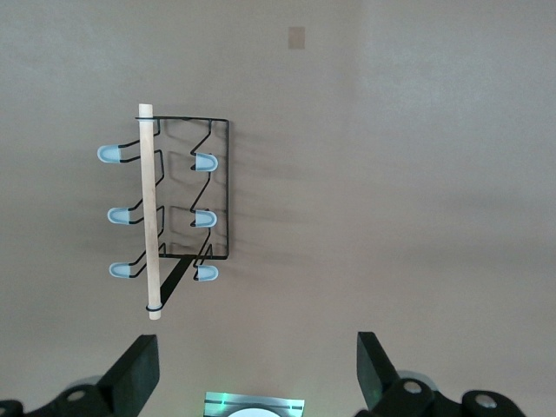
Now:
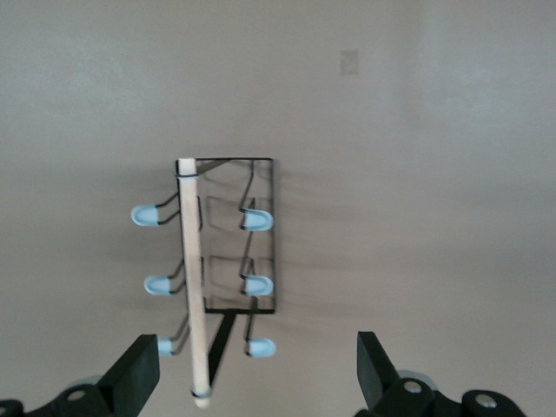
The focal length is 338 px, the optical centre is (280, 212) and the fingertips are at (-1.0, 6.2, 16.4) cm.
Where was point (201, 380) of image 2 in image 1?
[153, 295]
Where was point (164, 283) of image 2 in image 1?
[125, 214]
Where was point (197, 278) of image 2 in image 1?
[152, 207]
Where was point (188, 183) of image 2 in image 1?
[146, 125]
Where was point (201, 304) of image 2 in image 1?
[156, 232]
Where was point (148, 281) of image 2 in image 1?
[111, 212]
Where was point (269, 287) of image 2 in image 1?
[216, 221]
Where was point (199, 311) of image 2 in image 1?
[153, 236]
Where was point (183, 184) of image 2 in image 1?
[142, 126]
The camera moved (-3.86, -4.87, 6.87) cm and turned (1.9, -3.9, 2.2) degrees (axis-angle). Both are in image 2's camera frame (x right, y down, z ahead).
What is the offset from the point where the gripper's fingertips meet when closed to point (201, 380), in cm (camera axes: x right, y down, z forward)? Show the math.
Match in image 1: (153, 295)
Lens distortion: small
Corrected for the turn = (153, 295) rotated by (-1.9, 3.9, -2.2) degrees = (181, 309)
Parallax in y = 309 - 380 = -71 px
Pixels from centre = 309 - 212 = 97 px
Depth = (focal length × move down - pixels from centre × move ahead) / parallax = (338 × (-4.87) - 97 × 6.87) / (-71) = (-1646.06 - 666.39) / (-71) = -2312.45 / (-71) = 32.6 cm
Right of the camera ≈ -7.8 cm
Down from the camera ≈ 16.3 cm
From the fingertips = (right, down, depth) - fingertips = (-7.8, 16.3, 32.6) - (-1.0, 6.2, 16.4) = (-6.8, 10.1, 16.2) cm
Between the fingers? no
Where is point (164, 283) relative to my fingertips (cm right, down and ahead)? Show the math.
Match in image 1: (125, 214)
Lens distortion: small
Corrected for the turn = (125, 214) rotated by (-1.9, 3.9, -2.2) degrees = (152, 230)
Parallax in y = 230 - 283 = -53 px
Pixels from centre = 230 - 212 = 18 px
Depth = (focal length × move down - pixels from centre × move ahead) / parallax = (338 × (-4.87) - 18 × 6.87) / (-53) = (-1646.06 - 123.66) / (-53) = -1769.72 / (-53) = 33.4 cm
Right of the camera = (x - centre x) × depth / focal length = (164 - 280) × 33.4 / 338 = -11.5 cm
Down from the camera = (y - centre y) × depth / focal length = (283 - 212) × 33.4 / 338 = 7.0 cm
From the fingertips = (right, down, depth) - fingertips = (-11.5, 7.0, 33.4) - (-1.0, 6.2, 16.4) = (-10.5, 0.8, 17.0) cm
Between the fingers? no
